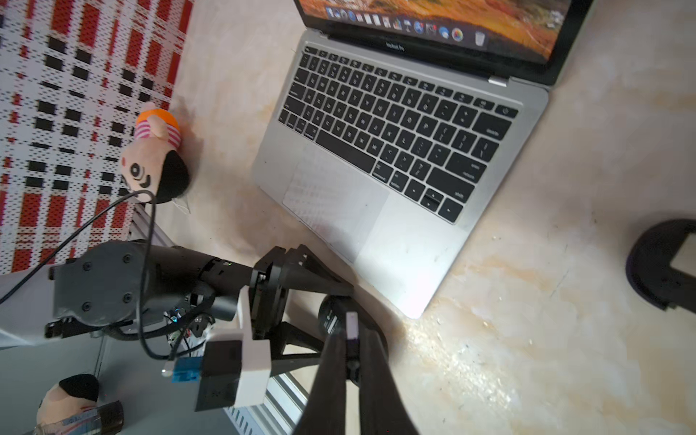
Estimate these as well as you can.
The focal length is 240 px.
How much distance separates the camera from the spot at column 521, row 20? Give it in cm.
17.1 centimetres.
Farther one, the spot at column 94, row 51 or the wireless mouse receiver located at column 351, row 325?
The spot at column 94, row 51.
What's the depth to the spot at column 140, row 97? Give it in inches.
22.3 inches.
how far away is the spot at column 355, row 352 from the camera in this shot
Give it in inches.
3.3 inches.
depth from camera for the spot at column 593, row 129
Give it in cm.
18.1 centimetres.
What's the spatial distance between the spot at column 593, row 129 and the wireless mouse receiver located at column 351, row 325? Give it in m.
0.223 metres.
